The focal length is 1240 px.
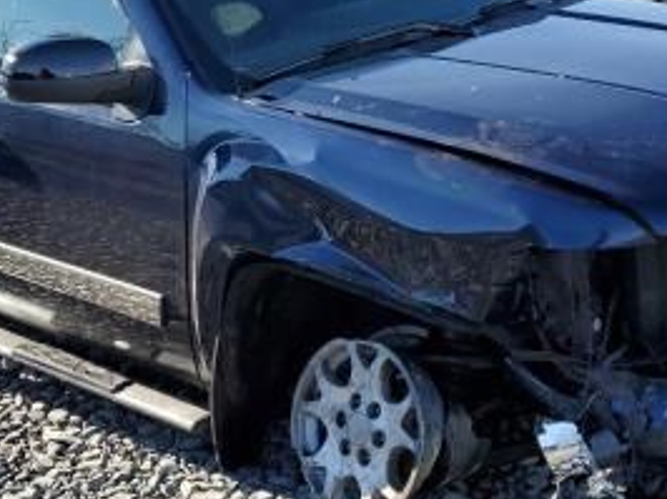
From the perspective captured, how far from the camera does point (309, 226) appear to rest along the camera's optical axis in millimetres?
3209

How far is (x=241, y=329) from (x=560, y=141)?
3.54ft

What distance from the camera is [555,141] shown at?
294 cm

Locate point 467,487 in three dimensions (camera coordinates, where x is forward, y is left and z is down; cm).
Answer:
(378, -40, 71)

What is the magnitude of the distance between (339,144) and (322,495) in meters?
1.06

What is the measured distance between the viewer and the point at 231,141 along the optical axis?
339 cm

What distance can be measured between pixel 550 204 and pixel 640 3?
1.90m

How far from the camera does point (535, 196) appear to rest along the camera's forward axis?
283 centimetres

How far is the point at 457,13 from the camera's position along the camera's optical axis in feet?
13.1

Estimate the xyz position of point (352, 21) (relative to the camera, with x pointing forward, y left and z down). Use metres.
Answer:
(3.83, -0.06, -0.71)

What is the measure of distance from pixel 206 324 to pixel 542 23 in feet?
4.75

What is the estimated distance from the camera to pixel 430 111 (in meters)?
3.15

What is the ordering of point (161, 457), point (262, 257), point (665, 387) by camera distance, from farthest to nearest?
point (161, 457)
point (262, 257)
point (665, 387)

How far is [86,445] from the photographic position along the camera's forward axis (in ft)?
13.9

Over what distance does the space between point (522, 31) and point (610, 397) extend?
1.42 m

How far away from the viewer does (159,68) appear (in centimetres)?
359

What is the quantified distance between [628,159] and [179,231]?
136 cm

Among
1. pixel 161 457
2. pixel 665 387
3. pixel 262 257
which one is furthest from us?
pixel 161 457

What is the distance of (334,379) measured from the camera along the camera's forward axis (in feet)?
11.5

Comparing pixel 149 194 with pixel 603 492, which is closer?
pixel 603 492

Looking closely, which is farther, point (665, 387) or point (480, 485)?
point (480, 485)

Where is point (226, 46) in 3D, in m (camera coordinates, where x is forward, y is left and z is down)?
(3.62, 0.31, -0.60)
